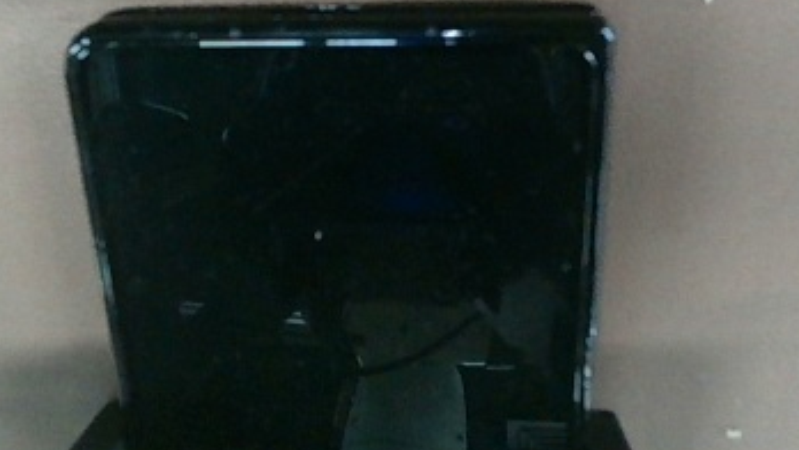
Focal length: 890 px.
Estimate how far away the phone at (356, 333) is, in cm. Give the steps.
True size: about 6.7 cm
Endpoints: (112, 339), (590, 328)
Size in the image = sqrt((590 - 112)^2 + (339 - 328)^2) = 478 px
Depth = focal length * true size / size in the image = 890 * 6.7 / 478 = 12.5 cm
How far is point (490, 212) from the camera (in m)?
0.12
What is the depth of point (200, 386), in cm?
12.8
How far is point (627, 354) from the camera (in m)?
0.15
